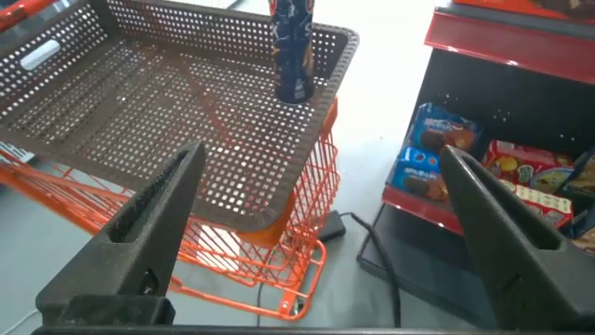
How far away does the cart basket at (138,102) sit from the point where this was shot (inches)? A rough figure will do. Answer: 20 inches
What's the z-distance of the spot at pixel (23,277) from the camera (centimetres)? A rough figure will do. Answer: 124 centimetres
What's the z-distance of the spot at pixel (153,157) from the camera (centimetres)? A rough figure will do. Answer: 43 centimetres
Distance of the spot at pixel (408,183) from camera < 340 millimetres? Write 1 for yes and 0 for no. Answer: 0
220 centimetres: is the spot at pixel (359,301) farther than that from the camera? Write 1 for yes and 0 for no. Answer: 0
